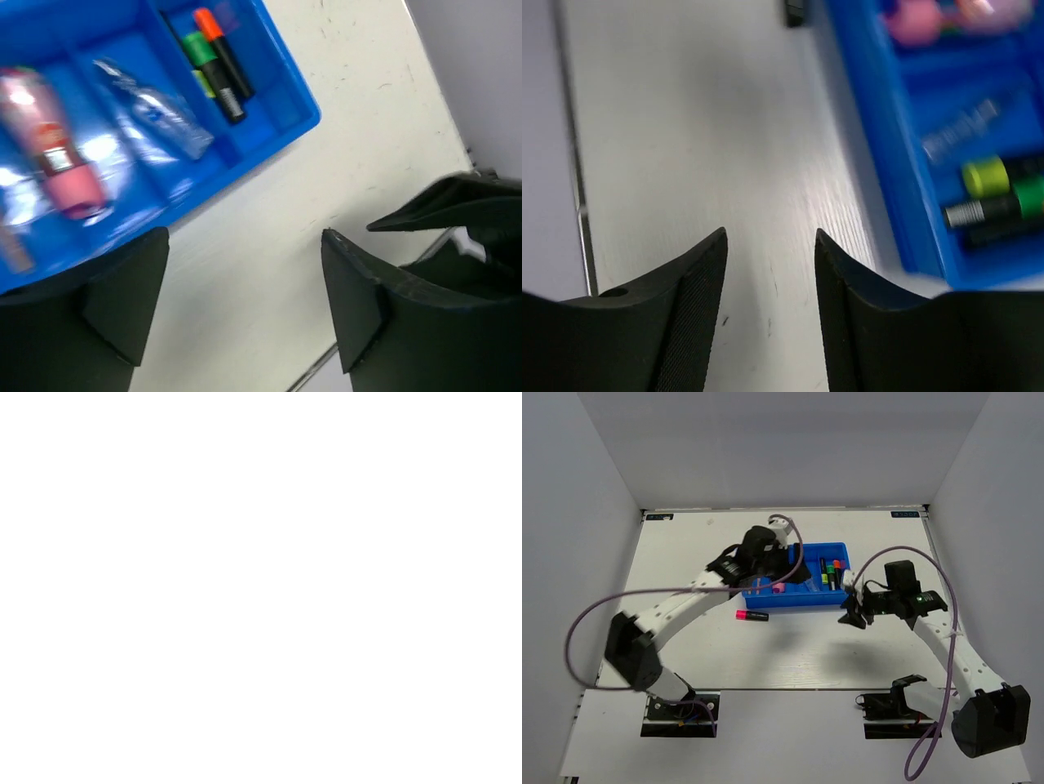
the pink marker located at <61, 159> sideways correction	left by 15.5 cm
lateral correction for the orange-capped highlighter located at <220, 49>	left
gripper advance to level with the orange-capped highlighter located at <220, 49>	26.9 cm
